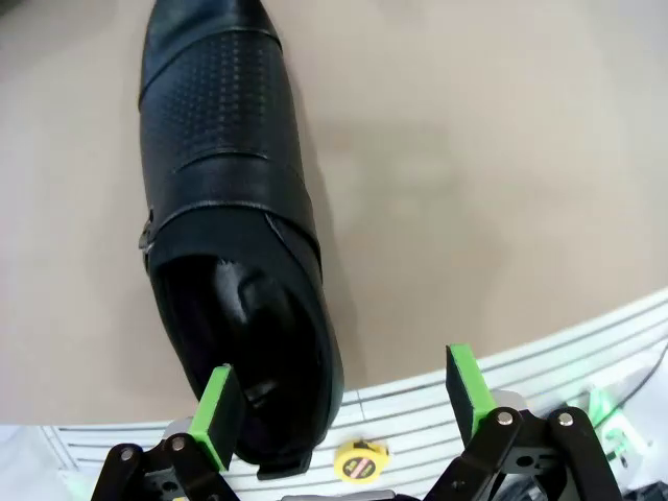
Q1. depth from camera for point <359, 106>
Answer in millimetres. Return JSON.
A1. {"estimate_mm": 205}

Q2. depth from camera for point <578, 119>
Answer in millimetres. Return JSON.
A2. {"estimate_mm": 206}

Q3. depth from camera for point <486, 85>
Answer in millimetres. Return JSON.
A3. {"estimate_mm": 202}

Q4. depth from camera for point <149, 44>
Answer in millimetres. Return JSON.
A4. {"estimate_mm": 172}

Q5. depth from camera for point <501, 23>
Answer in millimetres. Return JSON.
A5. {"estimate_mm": 192}

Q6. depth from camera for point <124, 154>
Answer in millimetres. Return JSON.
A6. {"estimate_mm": 207}

